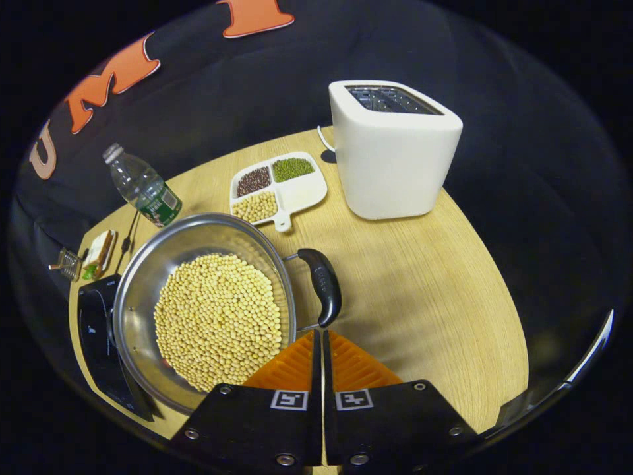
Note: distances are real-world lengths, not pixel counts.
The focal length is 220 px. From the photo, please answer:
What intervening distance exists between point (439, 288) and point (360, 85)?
344 millimetres

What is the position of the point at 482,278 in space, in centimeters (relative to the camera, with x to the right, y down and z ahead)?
(22.1, 6.0, 21.0)

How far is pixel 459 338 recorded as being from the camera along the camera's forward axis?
174 millimetres

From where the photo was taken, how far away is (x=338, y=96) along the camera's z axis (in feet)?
0.628

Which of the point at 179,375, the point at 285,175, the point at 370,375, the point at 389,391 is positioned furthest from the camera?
the point at 285,175

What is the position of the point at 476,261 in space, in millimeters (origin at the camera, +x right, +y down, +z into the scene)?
(218, 36, 225)

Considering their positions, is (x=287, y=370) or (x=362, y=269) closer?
(x=287, y=370)

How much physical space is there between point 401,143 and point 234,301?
0.271m

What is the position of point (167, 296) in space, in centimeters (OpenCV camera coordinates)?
(-22.2, 9.8, 24.5)

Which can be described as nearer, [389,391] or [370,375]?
[389,391]

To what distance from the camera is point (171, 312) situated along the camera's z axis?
233mm

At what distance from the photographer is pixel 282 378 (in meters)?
0.080

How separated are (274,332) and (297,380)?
0.450ft

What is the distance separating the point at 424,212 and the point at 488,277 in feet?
0.460

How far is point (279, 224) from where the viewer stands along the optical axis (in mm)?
286

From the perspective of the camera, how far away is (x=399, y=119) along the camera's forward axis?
14.8 cm

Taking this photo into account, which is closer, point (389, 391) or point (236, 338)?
point (389, 391)

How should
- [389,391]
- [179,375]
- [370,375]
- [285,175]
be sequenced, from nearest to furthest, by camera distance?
[389,391]
[370,375]
[179,375]
[285,175]

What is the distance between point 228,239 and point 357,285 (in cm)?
17.4

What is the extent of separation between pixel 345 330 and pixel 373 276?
0.080 metres

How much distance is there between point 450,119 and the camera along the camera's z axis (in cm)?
14.2

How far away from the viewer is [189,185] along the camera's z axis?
434mm

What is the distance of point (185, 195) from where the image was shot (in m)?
0.411
